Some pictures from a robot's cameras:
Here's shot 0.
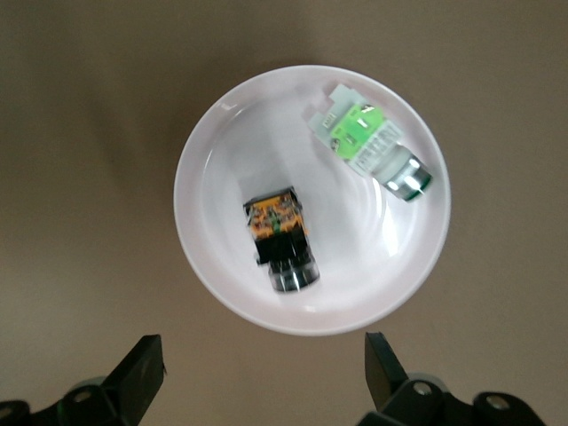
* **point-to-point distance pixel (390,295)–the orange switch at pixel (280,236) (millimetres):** 92
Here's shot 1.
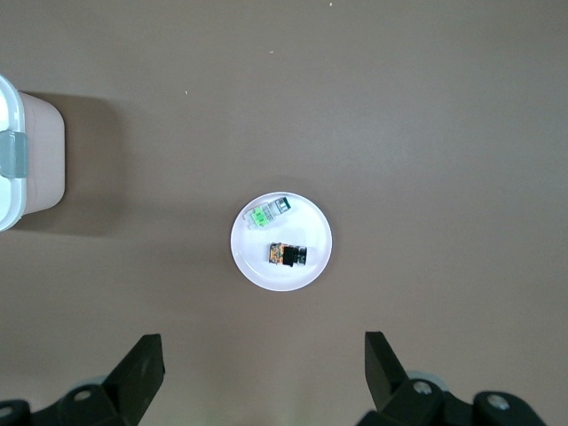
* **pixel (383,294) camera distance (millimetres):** 651
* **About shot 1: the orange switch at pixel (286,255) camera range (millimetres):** 617
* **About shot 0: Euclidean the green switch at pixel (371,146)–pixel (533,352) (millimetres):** 207
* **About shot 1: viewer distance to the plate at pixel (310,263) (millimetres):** 641
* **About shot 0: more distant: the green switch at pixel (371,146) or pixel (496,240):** pixel (496,240)
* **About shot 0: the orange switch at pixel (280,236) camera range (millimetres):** 224
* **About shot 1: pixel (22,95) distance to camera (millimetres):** 508
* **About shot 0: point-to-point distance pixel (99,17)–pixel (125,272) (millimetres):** 186
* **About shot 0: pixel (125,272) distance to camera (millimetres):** 276
